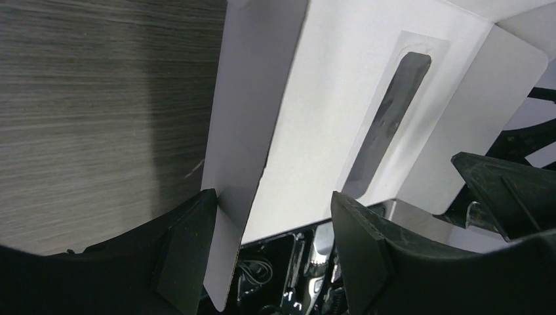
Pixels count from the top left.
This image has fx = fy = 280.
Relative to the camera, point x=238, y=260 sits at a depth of 28 cm.
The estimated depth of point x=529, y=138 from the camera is 28 cm.
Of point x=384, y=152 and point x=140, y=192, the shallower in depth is point x=140, y=192.
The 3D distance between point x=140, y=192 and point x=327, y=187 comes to 16 cm.
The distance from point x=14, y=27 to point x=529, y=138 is 42 cm.
